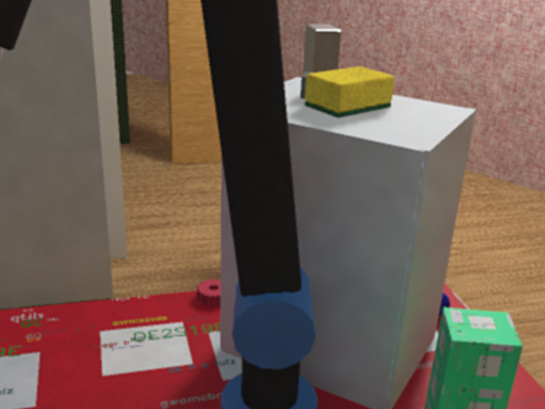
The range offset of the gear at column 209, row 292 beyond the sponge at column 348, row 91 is 11 in.
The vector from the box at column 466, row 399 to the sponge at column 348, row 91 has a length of 15 in.
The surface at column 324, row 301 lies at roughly 32 in from the camera.
